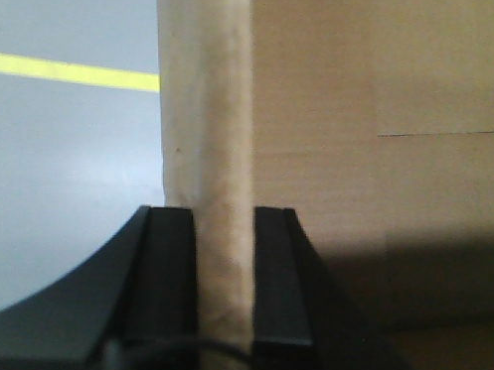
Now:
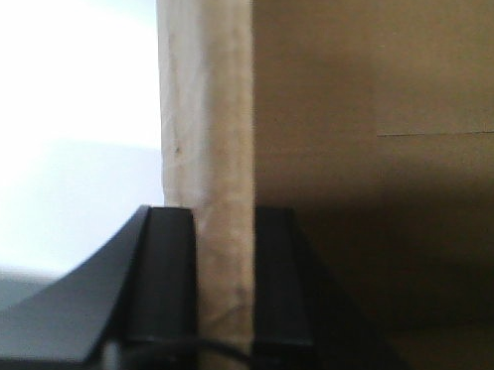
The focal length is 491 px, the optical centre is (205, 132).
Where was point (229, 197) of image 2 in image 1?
moved
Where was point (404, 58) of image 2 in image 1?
[400, 56]
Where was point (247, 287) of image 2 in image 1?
moved
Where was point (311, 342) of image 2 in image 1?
on the gripper
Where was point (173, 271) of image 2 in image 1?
on the gripper
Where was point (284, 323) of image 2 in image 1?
on the gripper
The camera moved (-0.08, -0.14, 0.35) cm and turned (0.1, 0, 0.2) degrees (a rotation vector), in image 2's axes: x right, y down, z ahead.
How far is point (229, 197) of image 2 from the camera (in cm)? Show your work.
Match in image 1: it moved, so can't triangulate
Depth by eye ~ 8.3 cm
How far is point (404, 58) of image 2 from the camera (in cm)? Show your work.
Match in image 1: (400, 56)
Lens distortion: small
Without the rotation = (400, 56) rotated by (-0.1, 0, -0.2) degrees = (400, 56)
Disparity in x = 400 - 404 = -4 px, too small to triangulate
Depth by eye ~ 33.9 cm
